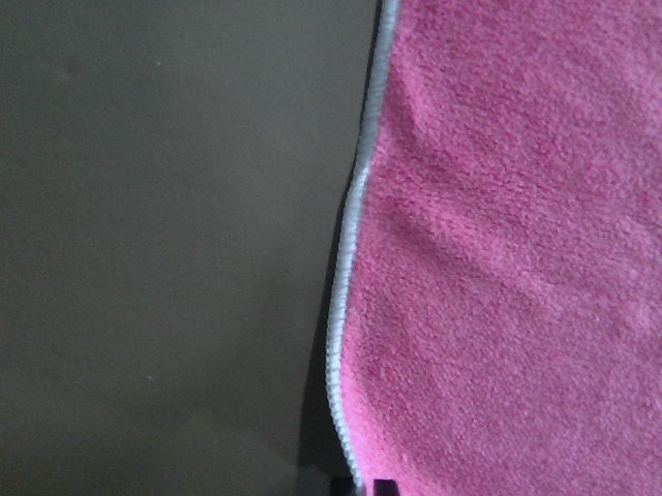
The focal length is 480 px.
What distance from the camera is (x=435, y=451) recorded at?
182 millimetres

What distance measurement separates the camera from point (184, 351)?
174mm

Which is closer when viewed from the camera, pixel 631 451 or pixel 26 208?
pixel 26 208

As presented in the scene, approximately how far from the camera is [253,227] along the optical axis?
17.3 cm

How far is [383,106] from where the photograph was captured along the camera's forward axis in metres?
0.173

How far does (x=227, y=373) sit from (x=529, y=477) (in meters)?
0.122

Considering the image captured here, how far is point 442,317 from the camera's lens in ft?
0.587

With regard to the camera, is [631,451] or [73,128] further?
[631,451]

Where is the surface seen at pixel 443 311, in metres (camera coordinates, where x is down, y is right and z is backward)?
(0.023, 0.041, -0.179)

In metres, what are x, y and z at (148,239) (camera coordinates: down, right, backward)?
(-0.004, -0.065, -0.170)

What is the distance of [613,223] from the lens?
181mm

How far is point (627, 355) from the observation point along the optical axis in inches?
7.24

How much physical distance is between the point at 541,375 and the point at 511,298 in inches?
1.28

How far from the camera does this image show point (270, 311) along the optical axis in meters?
0.175

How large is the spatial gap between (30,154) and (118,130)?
0.101 feet

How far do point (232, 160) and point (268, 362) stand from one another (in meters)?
0.074

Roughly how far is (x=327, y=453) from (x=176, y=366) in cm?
6.5

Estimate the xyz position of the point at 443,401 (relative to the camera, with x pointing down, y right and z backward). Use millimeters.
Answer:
(57, 42, -181)

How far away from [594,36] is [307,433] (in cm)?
18.2

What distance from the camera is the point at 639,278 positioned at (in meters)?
0.182
